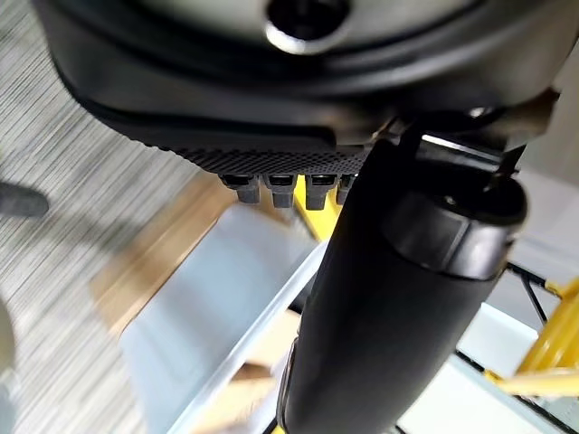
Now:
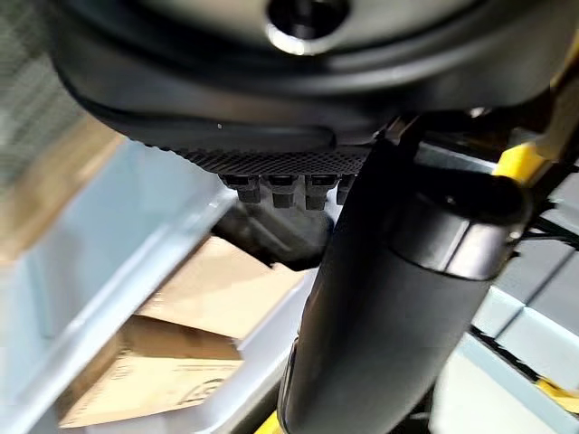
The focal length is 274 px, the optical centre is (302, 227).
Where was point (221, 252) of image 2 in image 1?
hidden
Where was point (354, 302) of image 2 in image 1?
on the gripper
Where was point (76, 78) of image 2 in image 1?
on the gripper
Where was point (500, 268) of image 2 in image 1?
on the gripper
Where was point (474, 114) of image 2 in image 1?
on the gripper
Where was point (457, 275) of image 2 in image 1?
on the gripper
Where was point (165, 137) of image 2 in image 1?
on the gripper
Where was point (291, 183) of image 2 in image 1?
on the gripper
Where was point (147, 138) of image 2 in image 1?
on the gripper
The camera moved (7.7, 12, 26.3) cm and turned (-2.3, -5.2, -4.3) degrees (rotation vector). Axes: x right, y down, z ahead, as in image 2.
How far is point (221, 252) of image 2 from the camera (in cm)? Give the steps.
Same point in image 1: hidden, so can't triangulate
Depth by eye ≈ 40.8 cm
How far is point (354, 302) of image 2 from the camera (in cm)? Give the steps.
Same point in image 1: it moves with the camera, so can't triangulate
Depth by eye ≈ 7.0 cm
